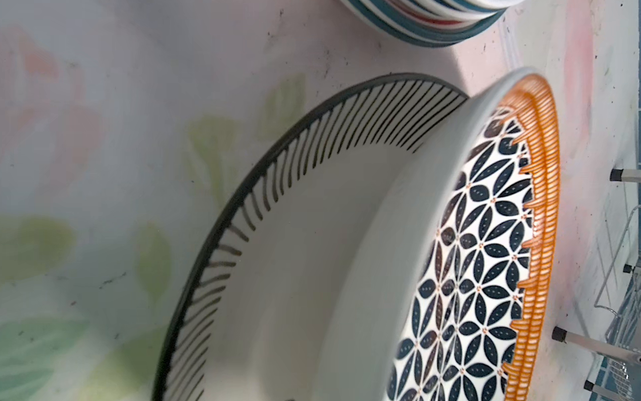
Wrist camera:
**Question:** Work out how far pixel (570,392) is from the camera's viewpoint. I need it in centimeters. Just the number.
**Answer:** 54.4

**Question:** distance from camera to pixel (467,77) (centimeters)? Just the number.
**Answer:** 21.2

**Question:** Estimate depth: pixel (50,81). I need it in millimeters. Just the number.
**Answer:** 86

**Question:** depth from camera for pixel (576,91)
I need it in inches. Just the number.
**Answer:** 13.3

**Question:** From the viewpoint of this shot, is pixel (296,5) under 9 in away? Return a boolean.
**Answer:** True

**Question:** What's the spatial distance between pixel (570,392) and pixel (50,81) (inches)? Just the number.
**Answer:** 28.8

